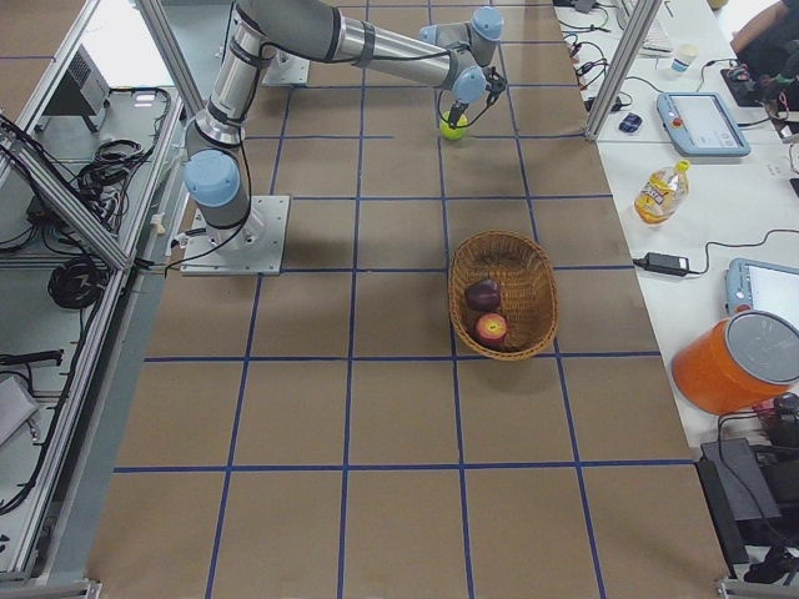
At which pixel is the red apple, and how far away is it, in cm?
(492, 328), 100.9 cm
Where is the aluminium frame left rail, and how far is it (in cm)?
(60, 191), 158.7 cm
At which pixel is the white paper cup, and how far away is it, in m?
(687, 54), 1.638 m
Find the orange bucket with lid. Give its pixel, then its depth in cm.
(742, 363), 91.7 cm
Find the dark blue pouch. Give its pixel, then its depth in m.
(632, 122), 1.521 m
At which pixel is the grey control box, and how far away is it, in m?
(83, 90), 2.178 m
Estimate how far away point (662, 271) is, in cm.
126.2
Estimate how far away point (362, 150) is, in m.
1.393
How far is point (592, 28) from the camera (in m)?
1.835
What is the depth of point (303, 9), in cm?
78.9
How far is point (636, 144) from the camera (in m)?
1.506
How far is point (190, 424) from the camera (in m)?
0.990
